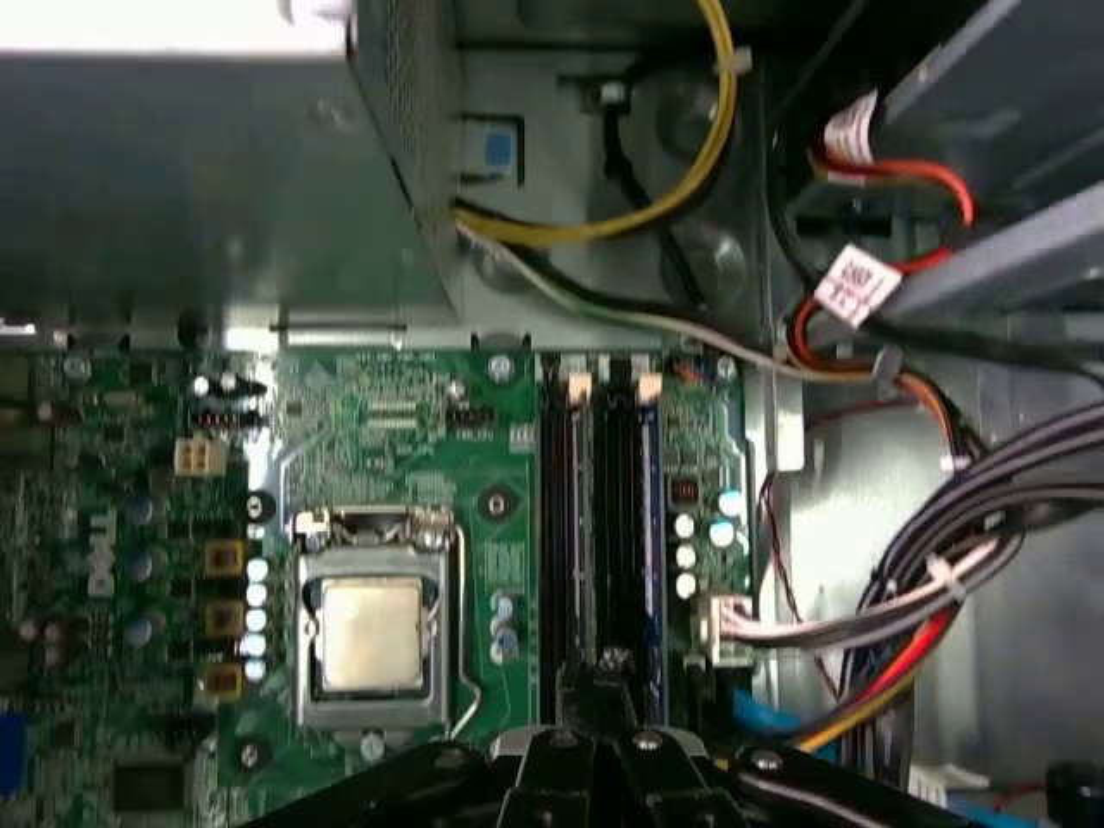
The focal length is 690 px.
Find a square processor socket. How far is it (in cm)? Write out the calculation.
Position in the image: (370, 616)
Edge pixels: (371, 578), (371, 692)
Apparent span = 692 - 578 = 114 px
Real span ~ 3.4 cm
Distance from the camera = focal length * real span / apparent span = 690 * 3.4 / 114 = 20.6 cm
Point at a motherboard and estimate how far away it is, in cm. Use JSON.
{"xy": [288, 568], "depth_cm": 21.0}
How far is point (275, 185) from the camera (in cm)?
11.5
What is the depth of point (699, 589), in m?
0.209
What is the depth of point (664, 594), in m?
0.204
